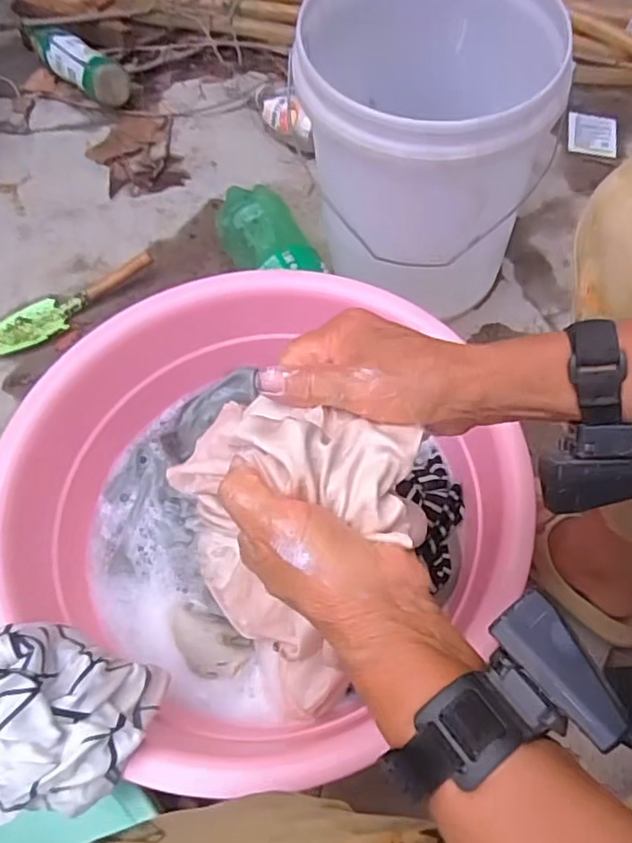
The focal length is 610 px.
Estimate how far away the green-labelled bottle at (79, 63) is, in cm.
100.6
